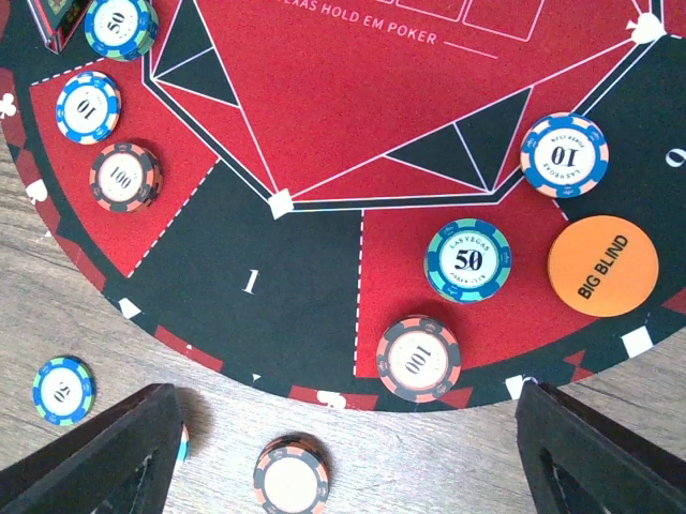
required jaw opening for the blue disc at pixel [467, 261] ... 0.041 metres
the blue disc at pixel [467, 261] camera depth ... 0.203 metres
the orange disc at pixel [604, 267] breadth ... 0.050 metres
